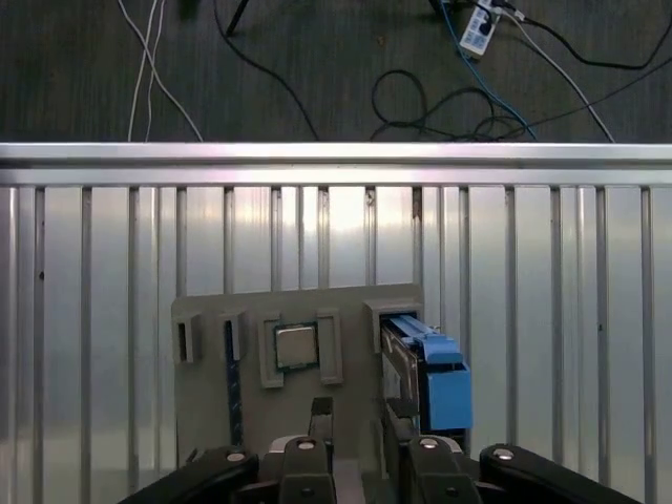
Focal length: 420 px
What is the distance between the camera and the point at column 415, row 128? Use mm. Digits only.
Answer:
1198
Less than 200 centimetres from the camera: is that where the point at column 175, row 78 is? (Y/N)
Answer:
Y.
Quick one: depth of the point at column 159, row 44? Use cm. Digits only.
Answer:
119.1
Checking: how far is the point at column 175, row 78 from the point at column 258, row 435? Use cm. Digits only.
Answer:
114.7
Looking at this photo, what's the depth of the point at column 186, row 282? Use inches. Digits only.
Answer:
13.8
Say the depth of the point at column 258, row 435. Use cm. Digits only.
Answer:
33.8
